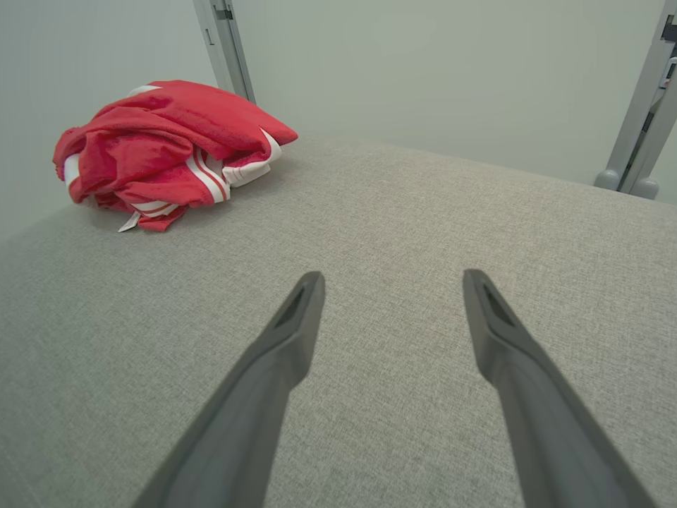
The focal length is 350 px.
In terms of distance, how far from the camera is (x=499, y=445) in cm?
16.7

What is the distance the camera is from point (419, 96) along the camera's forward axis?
0.778 m

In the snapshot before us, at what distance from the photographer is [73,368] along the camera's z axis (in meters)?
0.261

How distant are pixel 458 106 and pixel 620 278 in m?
0.615

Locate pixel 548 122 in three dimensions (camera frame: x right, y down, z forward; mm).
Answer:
(421, -265, 647)

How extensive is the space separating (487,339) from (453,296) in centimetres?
16.8

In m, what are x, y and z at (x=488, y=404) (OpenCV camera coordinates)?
(0.083, 0.083, 0.182)

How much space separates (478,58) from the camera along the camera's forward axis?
0.661 m

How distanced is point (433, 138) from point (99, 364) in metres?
0.774

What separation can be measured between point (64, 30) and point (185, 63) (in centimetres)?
25.2

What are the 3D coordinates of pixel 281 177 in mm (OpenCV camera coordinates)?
(-65, -90, 417)

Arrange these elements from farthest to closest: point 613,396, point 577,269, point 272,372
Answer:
point 577,269, point 613,396, point 272,372

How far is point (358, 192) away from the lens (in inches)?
14.44

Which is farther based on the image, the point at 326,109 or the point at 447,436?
the point at 326,109

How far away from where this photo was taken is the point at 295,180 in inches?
16.04

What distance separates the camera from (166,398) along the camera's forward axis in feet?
0.746

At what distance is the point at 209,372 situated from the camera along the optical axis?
233 mm

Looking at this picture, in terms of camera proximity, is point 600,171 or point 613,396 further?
point 600,171

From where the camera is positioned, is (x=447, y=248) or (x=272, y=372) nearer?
(x=272, y=372)

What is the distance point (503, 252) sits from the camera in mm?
269

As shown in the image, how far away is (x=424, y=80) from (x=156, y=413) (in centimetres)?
78.0

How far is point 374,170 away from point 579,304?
0.868 feet

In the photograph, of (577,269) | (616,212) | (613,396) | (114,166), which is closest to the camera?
(613,396)
